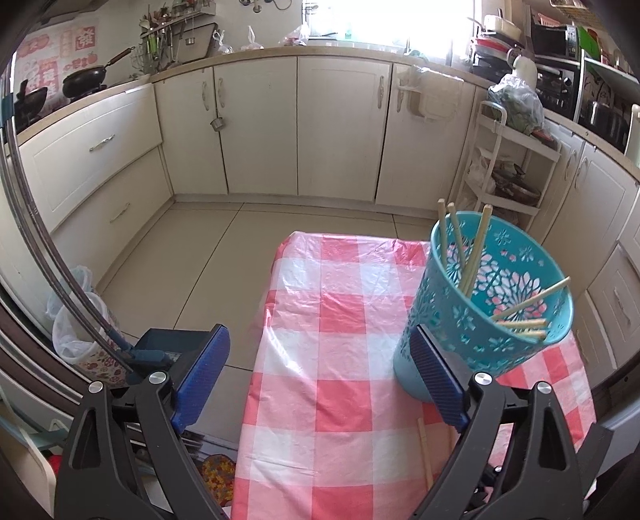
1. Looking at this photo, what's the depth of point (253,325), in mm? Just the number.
751
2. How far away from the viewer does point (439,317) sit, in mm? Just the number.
139
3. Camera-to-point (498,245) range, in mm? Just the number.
184
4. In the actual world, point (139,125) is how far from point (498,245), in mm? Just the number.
1273
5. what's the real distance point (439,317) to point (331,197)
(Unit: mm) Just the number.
1075
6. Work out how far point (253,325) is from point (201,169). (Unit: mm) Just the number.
840
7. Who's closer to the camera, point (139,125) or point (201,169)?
point (139,125)
